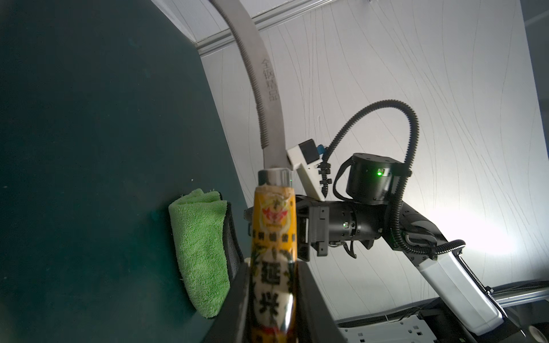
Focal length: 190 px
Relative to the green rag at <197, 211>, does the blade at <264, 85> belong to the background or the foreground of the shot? the foreground
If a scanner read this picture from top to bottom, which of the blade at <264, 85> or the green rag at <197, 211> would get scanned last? the green rag
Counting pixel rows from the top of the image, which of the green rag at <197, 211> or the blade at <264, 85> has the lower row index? the blade
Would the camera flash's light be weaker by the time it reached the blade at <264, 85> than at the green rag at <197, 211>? no
